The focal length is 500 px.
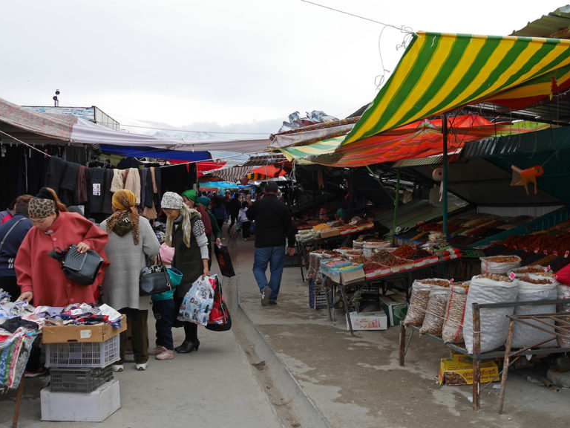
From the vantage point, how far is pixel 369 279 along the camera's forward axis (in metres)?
6.75

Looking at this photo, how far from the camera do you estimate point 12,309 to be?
170 inches

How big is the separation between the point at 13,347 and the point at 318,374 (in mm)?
2820

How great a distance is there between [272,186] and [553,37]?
5138 millimetres

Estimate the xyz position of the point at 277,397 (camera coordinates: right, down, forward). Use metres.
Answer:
(-0.07, 1.84, 5.06)

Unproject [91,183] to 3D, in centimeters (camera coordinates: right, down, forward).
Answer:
(-281, -44, 754)

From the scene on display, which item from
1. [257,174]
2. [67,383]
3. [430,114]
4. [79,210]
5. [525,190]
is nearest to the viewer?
[67,383]

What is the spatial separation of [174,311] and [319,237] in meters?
5.96

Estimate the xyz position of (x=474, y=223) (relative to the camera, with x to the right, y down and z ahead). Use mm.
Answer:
(3855, 189, 9975)

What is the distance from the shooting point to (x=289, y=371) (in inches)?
211

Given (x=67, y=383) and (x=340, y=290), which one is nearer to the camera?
(x=67, y=383)

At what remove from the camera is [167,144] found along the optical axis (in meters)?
8.15

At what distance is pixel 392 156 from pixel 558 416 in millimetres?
5802

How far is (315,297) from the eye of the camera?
27.6ft

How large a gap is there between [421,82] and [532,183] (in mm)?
5119

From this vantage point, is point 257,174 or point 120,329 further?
point 257,174

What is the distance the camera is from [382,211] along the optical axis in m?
14.8

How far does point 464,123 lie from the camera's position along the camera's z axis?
8.42 metres

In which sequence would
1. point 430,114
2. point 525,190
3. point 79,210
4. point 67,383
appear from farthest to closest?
point 525,190, point 79,210, point 430,114, point 67,383

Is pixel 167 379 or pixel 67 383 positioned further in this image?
pixel 167 379

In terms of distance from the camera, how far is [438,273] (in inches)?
316

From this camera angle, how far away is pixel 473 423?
152 inches

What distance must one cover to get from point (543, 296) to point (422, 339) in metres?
2.41
